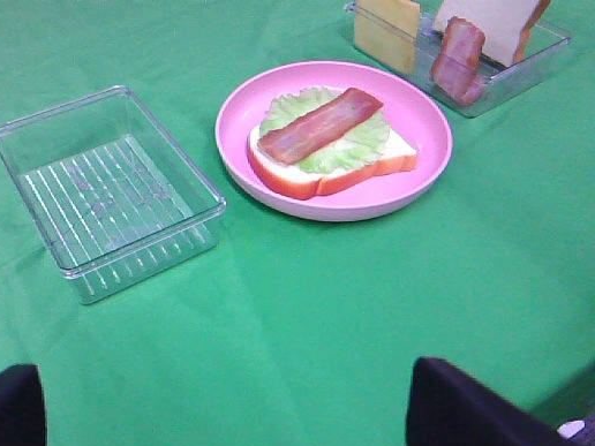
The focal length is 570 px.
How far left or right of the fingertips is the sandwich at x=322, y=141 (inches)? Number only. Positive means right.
+3.7

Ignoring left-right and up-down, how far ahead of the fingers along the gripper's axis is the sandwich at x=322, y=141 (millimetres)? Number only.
406

